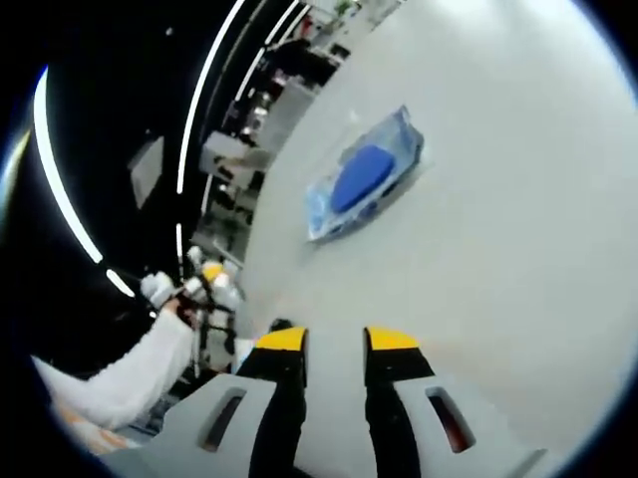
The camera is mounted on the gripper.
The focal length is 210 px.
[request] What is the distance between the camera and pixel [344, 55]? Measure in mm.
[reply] Approximately 2125 mm.
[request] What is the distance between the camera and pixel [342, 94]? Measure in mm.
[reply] Approximately 496 mm.
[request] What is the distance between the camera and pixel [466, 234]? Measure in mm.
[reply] Approximately 129 mm.
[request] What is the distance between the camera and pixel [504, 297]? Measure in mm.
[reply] Approximately 90 mm.
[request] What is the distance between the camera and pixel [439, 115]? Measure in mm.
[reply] Approximately 179 mm.
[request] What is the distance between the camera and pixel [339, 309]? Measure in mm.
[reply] Approximately 225 mm.
